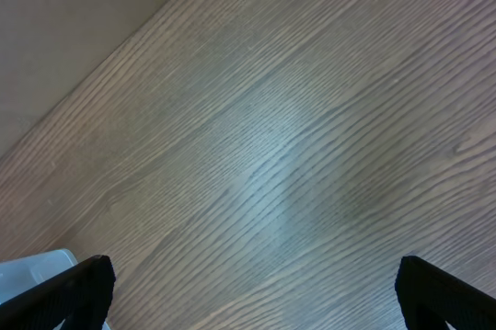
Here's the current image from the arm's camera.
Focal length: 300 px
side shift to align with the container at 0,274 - left 11.0 inches
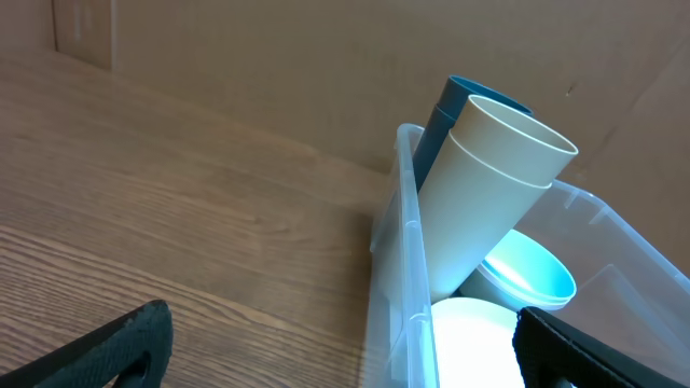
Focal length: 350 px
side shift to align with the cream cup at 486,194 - right 4.2 inches
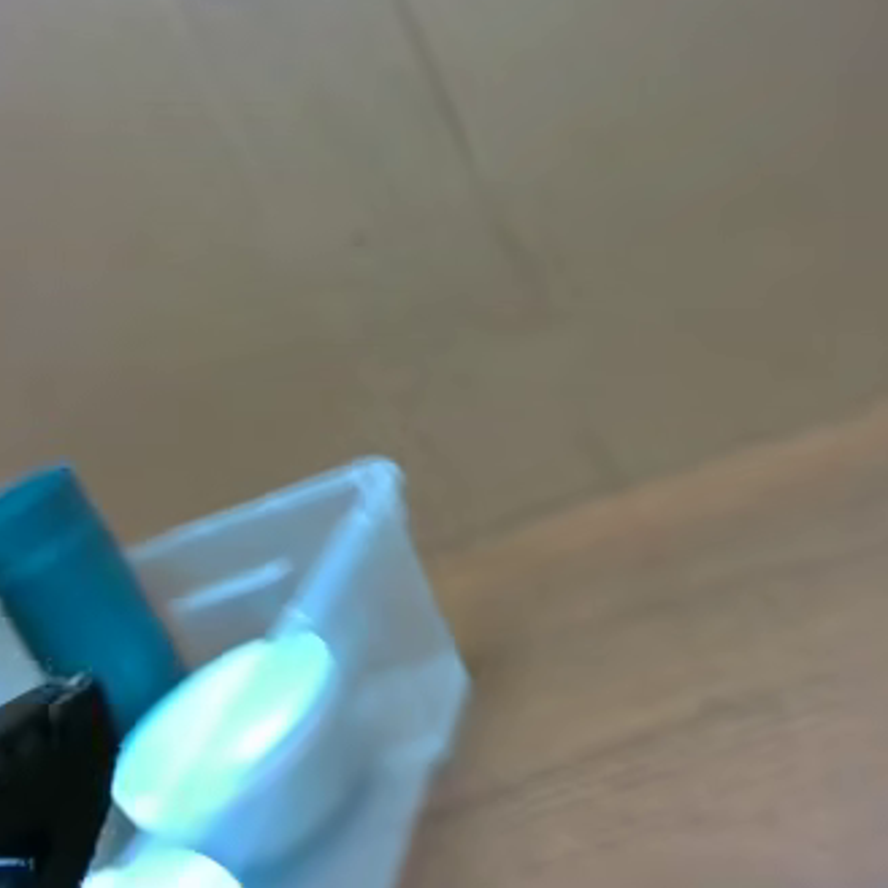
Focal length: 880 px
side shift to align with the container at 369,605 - left 2.8 inches
